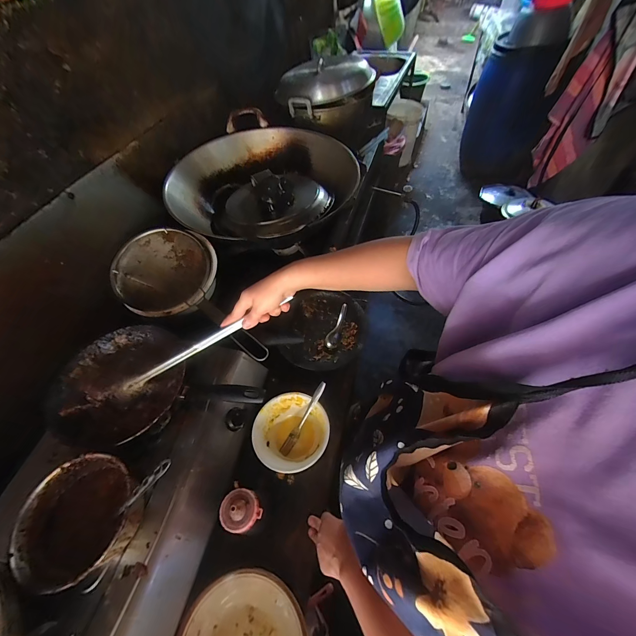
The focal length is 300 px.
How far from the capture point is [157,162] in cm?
88.2

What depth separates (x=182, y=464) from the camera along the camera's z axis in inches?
22.53

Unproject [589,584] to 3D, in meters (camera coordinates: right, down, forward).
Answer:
(0.143, 0.140, 0.155)

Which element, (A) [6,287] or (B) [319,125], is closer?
(A) [6,287]

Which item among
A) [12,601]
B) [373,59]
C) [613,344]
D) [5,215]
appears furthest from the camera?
[373,59]

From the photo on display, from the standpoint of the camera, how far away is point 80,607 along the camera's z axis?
0.453 m

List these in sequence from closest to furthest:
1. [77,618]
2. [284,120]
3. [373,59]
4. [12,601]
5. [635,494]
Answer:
1. [635,494]
2. [12,601]
3. [77,618]
4. [284,120]
5. [373,59]

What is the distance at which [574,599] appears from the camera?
156 mm

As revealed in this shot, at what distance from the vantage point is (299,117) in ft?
3.656

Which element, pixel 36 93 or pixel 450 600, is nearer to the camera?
pixel 450 600

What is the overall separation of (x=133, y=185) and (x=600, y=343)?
1.023 metres

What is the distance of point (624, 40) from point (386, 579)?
1827 mm

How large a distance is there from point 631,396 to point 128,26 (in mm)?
1146

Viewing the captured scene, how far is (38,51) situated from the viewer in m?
0.576

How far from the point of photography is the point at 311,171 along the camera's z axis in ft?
3.799

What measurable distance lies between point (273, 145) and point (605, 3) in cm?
204.0

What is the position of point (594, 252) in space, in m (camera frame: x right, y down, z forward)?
(0.189, -0.044, 0.199)

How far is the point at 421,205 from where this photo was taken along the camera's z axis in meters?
2.369

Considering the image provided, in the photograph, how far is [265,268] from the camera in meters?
0.960

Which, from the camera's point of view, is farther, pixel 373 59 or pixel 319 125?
pixel 373 59

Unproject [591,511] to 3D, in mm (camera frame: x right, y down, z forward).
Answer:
(156, 110, 167)

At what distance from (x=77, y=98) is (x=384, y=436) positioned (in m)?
0.922

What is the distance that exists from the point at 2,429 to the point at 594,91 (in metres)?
2.201
